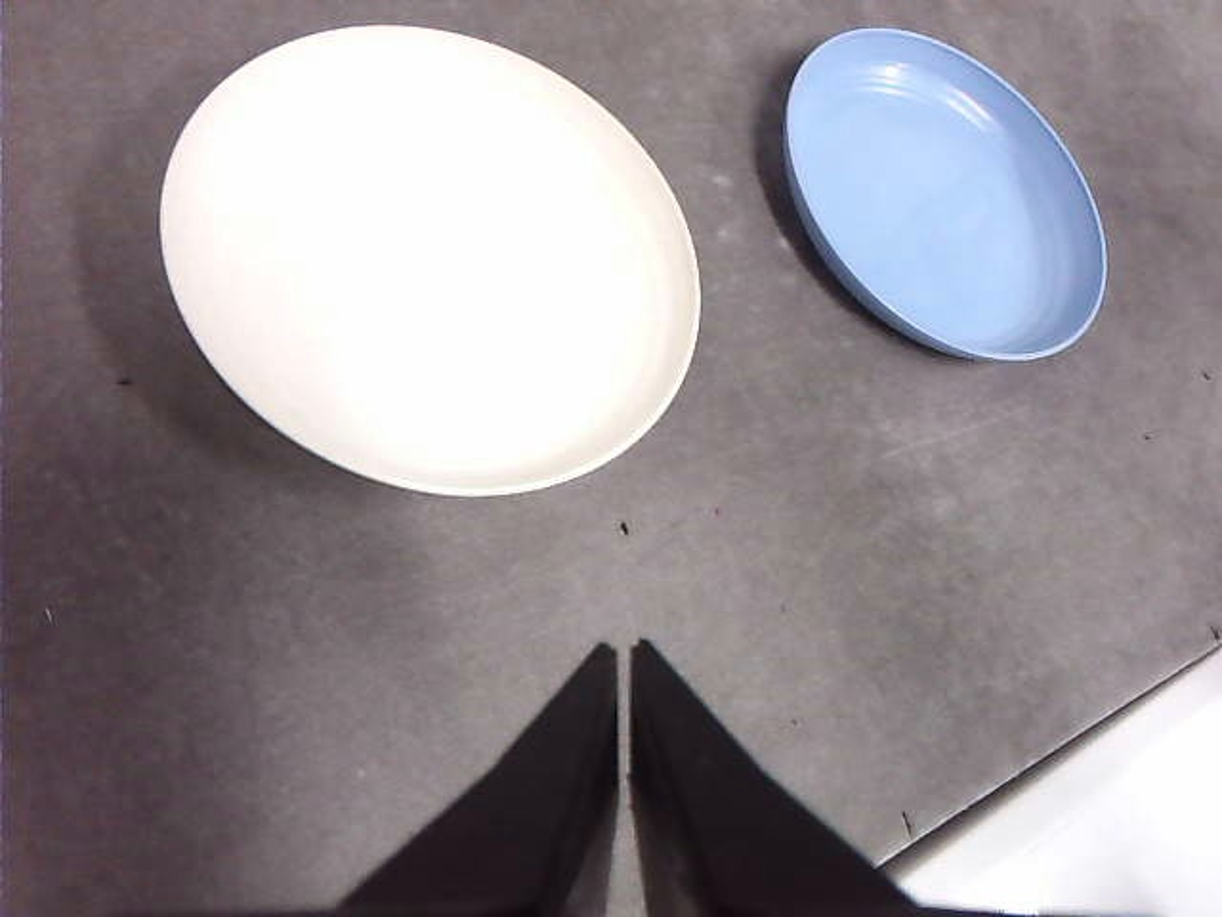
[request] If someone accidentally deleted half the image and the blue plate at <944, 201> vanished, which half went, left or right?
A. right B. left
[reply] A. right
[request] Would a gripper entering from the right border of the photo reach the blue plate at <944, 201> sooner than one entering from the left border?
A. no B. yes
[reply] B. yes
